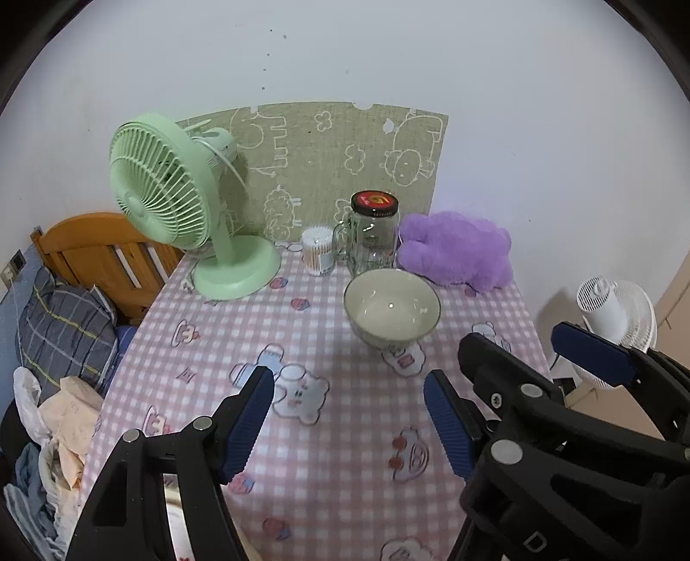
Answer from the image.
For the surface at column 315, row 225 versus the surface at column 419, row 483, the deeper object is the surface at column 315, row 225.
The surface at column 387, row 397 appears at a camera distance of 32 cm.
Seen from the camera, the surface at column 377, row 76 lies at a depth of 29 cm.
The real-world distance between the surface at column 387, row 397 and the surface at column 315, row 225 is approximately 35 cm.
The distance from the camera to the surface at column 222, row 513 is 4 cm.
